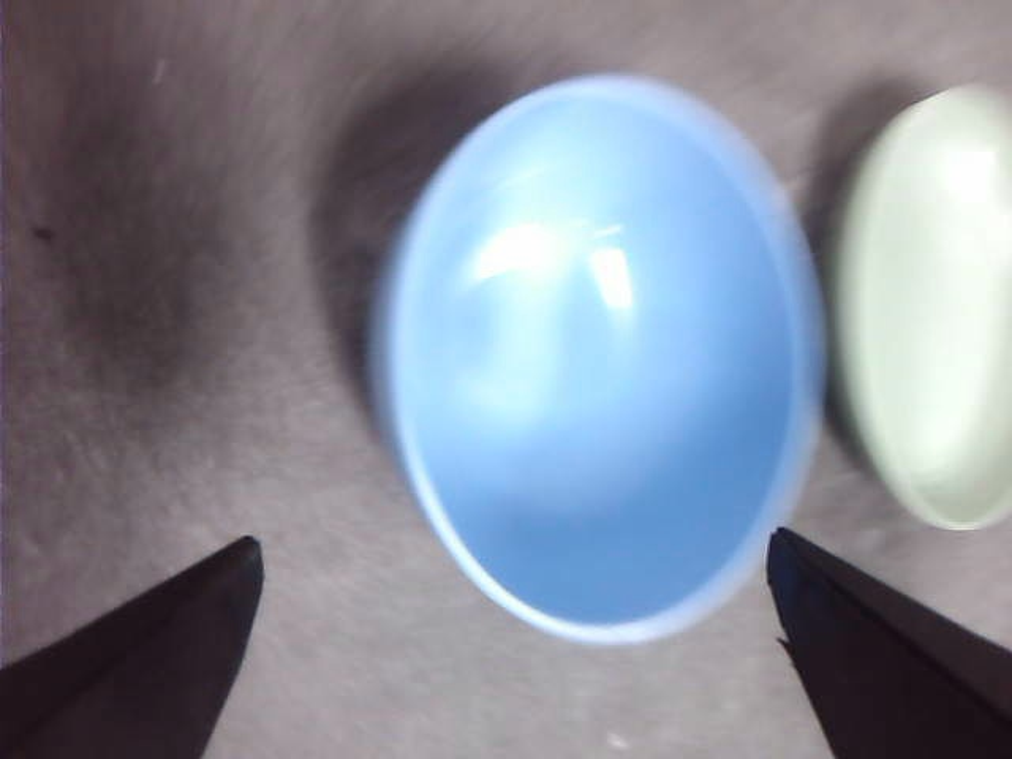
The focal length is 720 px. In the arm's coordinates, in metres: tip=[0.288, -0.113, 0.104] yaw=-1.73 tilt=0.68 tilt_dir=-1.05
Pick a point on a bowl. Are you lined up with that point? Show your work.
Bowl: at (601, 356)
Spot straight below the gripper: (431, 525)
Error right in the picture ≈ 0.079 m
Error up in the picture ≈ 0.042 m
Picture right, in the arm's axes = (cos(yaw), sin(yaw)) = (cos(-1.73), sin(-1.73)) = (-0.159, -0.987)
Picture up, in the arm's axes = (-sin(yaw), cos(yaw)) = (0.987, -0.159)
Move = error right * picture right + error up * picture up = 0.079 * (-0.159, -0.987) + 0.042 * (0.987, -0.159) = (0.029, -0.085) m
Goal = tip + move = (0.288, -0.113) + (0.029, -0.085) = (0.317, -0.198) m
Length of the move = sqrt(0.029^2 + (-0.085)^2) = 0.090 m
Lined up (within 0.02 m)? 0.090 >= 0.02, so no
